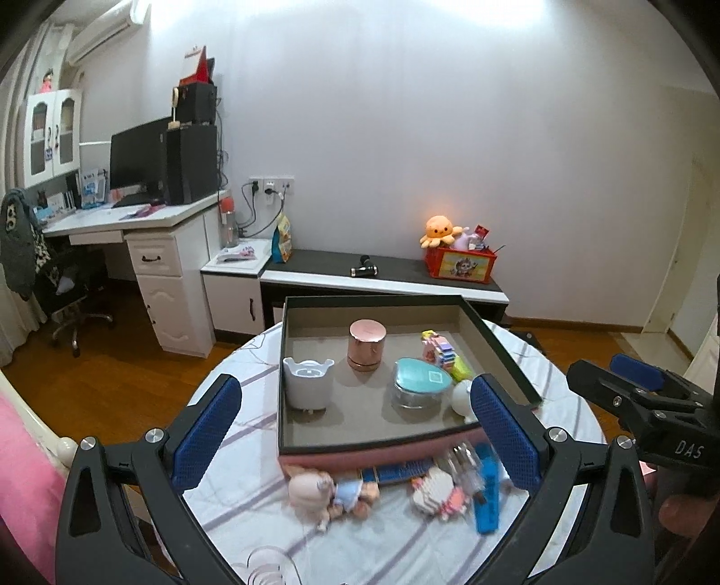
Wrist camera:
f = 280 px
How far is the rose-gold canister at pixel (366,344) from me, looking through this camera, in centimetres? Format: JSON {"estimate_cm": 33}
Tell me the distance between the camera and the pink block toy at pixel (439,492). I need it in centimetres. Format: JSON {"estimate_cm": 19}
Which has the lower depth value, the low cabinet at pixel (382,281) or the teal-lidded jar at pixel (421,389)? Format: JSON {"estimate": "teal-lidded jar"}
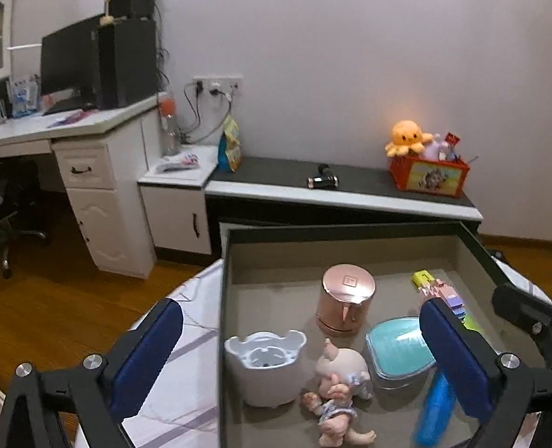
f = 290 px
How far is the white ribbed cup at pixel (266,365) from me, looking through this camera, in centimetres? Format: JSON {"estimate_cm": 17}
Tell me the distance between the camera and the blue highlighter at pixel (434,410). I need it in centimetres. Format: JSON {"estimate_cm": 16}
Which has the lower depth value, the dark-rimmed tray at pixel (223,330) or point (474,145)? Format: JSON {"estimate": "dark-rimmed tray at pixel (223,330)"}
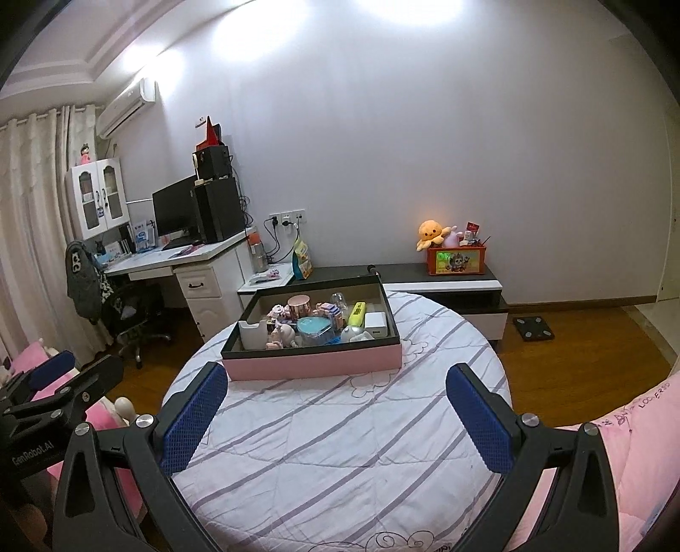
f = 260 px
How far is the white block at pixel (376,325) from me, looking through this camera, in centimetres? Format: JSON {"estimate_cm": 45}
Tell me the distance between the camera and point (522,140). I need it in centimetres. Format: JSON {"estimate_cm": 108}
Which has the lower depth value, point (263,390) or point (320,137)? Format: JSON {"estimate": "point (263,390)"}
